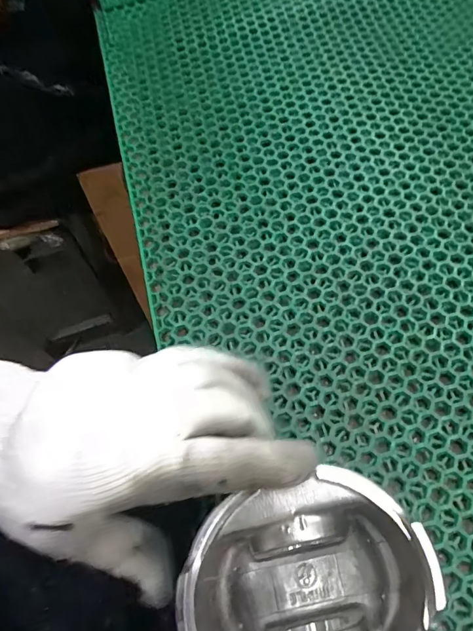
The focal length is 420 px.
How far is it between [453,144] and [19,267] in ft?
3.350

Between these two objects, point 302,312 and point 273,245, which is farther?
point 273,245

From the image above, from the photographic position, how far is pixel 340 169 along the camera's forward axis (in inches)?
13.75

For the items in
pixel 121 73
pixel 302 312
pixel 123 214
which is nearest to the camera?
pixel 302 312

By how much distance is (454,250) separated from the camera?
294 mm

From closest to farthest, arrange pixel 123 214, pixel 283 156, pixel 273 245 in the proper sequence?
1. pixel 273 245
2. pixel 283 156
3. pixel 123 214

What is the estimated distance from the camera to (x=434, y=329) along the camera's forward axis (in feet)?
0.868

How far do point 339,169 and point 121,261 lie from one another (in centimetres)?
58.6

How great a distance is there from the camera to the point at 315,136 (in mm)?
369

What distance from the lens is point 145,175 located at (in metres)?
0.381

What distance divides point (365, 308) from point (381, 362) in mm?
41

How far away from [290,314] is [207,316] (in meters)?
0.057

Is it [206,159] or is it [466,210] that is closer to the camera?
[466,210]

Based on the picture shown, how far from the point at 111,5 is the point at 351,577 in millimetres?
557

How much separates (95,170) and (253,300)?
0.534m

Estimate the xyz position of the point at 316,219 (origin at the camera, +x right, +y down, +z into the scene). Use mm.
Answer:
(64, -70, 329)

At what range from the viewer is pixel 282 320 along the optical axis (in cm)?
28.8

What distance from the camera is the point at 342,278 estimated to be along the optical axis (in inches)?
11.70

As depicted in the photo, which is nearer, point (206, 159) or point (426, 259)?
point (426, 259)

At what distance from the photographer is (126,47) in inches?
18.52

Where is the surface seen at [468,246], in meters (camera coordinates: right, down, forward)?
(0.168, -0.048, 0.294)

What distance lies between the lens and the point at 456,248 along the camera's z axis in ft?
0.968

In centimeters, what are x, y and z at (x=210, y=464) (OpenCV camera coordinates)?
(-0.9, 5.8, 15.9)
